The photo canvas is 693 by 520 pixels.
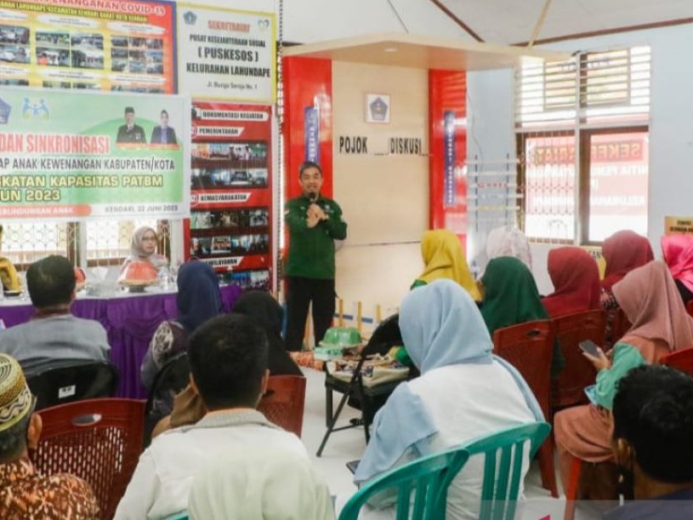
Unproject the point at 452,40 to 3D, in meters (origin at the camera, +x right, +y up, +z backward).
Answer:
(0.82, 1.71, -7.14)

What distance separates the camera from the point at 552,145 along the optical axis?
28.5 feet

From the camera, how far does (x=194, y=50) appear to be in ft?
22.9

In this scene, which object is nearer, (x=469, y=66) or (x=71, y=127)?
(x=71, y=127)

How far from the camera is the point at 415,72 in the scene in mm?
8451

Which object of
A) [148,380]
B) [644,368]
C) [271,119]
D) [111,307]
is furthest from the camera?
[271,119]

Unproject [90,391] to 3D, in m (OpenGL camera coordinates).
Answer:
(-0.88, -0.45, -3.07)

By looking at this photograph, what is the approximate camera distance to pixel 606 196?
27.5 ft

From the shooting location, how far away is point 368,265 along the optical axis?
26.9 feet

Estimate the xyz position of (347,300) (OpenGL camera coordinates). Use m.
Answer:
(0.01, -0.36, -8.06)

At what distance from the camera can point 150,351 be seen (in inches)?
140

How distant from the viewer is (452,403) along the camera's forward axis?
2414 mm

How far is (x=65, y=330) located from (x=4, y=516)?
1800 mm

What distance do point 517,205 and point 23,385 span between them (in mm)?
7578

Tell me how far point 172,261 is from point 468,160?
3.45 metres

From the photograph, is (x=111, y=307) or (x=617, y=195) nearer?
(x=111, y=307)

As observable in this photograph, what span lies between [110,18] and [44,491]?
17.7ft

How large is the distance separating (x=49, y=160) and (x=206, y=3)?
1.80 m

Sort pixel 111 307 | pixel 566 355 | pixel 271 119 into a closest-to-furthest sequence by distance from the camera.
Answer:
pixel 566 355 → pixel 111 307 → pixel 271 119

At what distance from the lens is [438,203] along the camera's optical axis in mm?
8661

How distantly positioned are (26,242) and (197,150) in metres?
1.53

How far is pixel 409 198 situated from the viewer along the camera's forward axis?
8511 mm
